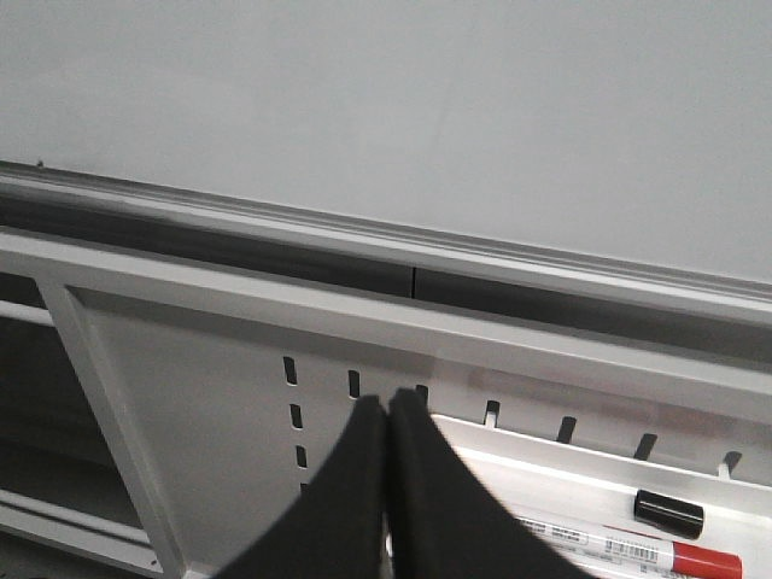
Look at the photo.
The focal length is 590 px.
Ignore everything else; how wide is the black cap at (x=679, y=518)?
Somewhere near 1.7 centimeters.
